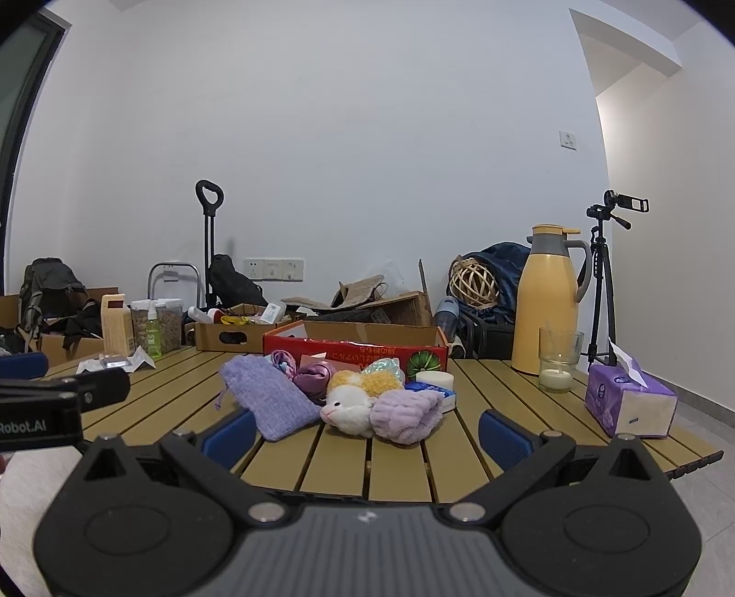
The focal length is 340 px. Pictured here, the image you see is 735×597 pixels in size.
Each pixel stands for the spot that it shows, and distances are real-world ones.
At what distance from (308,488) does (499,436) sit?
20.9cm

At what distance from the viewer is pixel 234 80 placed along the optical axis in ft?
3.912

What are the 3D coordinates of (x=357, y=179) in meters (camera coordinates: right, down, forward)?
(-0.045, -0.604, 1.268)

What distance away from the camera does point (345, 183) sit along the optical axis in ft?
4.172

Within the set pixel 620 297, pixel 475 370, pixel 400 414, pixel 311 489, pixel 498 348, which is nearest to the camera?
pixel 311 489

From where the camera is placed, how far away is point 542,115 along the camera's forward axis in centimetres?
118.0

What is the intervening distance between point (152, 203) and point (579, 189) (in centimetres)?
196.6

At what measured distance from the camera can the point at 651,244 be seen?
65.82 inches

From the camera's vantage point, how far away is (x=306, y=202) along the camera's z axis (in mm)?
1288

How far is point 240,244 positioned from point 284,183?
0.312 meters

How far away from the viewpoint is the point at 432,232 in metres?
1.286

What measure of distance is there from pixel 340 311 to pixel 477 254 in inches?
23.58

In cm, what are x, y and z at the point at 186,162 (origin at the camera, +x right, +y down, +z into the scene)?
(-83.2, -77.4, 126.2)

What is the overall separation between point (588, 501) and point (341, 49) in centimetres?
173.7

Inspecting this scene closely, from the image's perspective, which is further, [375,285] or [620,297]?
[620,297]

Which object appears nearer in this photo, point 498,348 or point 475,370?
point 475,370

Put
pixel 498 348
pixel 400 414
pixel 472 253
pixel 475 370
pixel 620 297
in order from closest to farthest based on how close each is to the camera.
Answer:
1. pixel 400 414
2. pixel 475 370
3. pixel 498 348
4. pixel 472 253
5. pixel 620 297

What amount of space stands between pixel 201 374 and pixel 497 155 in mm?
1344

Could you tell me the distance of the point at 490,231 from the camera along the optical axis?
4.181 ft

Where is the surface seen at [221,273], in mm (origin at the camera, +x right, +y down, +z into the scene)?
(-516, -202, 1110)

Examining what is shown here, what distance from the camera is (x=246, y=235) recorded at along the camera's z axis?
131.7cm

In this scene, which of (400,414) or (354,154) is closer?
(400,414)

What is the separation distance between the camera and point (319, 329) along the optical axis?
0.806m
